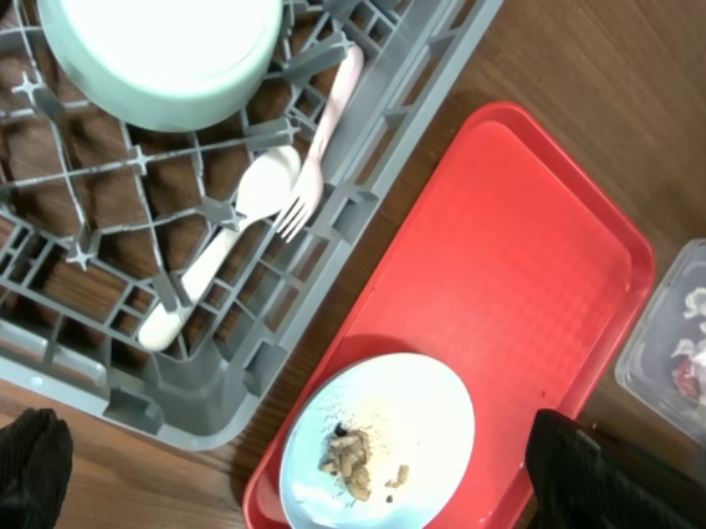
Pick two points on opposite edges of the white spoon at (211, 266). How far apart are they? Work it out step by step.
True size ≈ 15.8 cm
Edges: (155, 350), (292, 146)
Apparent size = sqrt((292 - 155)^2 + (350 - 146)^2) = 246 px
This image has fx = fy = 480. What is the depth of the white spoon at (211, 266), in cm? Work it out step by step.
Depth = focal length * true size / apparent size = 480 * 15.8 / 246 = 30.8 cm
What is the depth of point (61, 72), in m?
0.277
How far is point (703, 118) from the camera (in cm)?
48.8
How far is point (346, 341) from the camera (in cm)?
38.4
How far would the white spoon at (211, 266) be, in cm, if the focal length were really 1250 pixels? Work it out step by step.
Depth = focal length * true size / apparent size = 1250 * 15.8 / 246 = 80.3 cm
